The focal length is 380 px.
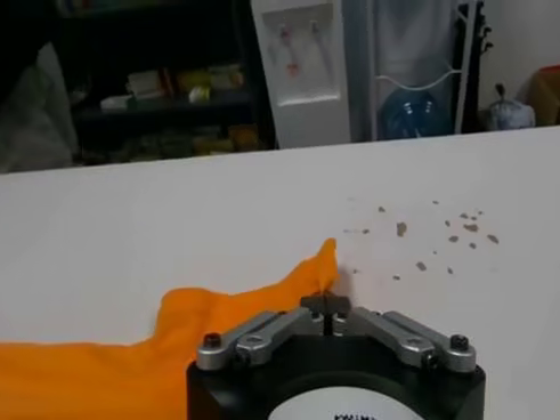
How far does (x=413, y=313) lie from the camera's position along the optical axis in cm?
24.4

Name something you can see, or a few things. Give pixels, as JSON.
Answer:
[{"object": "orange T-shirt", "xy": [210, 325]}]

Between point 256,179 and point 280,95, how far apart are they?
107.1 centimetres

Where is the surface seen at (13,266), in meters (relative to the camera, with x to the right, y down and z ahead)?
(-0.250, 0.053, 0.369)

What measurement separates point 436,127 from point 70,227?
135.4 centimetres

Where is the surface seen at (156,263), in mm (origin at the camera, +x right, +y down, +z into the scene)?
(-106, 46, 333)

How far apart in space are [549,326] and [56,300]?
363 millimetres

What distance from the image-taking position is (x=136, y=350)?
0.855ft

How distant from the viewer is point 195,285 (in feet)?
0.993

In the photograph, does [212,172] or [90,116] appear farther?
[90,116]

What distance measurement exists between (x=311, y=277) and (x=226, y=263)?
0.261ft

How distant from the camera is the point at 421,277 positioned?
0.872 feet

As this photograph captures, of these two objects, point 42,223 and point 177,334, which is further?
point 42,223

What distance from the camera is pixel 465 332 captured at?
0.226 meters

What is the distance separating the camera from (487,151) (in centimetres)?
37.3

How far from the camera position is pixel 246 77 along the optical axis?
62.74 inches

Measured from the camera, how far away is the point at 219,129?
184.5 cm

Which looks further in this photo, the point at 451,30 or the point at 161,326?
the point at 451,30
